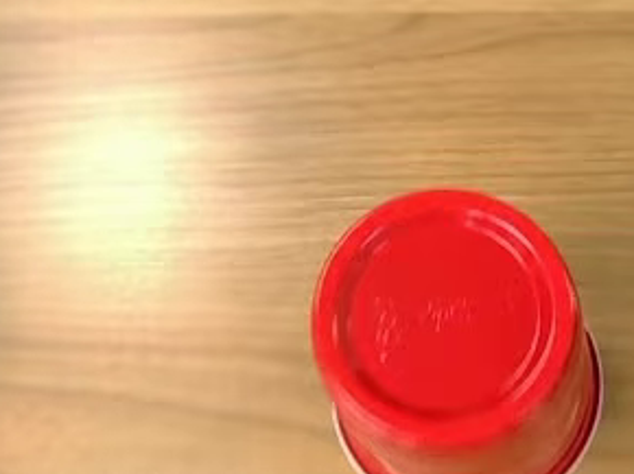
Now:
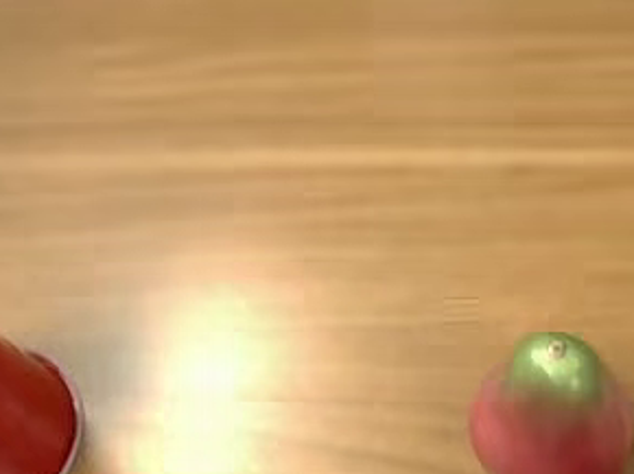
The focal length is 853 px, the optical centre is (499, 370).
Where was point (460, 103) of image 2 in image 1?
out of view
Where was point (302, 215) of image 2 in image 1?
[142, 90]
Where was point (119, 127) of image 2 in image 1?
out of view
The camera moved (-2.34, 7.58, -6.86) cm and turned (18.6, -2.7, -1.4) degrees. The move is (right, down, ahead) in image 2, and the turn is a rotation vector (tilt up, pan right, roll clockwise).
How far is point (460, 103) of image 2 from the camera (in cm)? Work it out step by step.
Same point in image 1: out of view, so can't triangulate
Depth by eye ≈ 45.0 cm
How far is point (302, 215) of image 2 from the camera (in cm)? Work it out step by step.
Same point in image 1: (142, 90)
Lens distortion: small
Corrected for the turn = (142, 90) rotated by (-18.6, 2.7, 1.4) degrees = (208, 371)
Disparity in y = 371 − 215 = 156 px
Pixels from centre = 371 − 370 = 1 px
Depth = (focal length × move down − pixels from centre × move ahead) / disparity = (853 × 7.58 − 1 × (-6.86)) / 156 = (6465.74 − (-6.86)) / 156 = 6472.6 / 156 = 41.5 cm
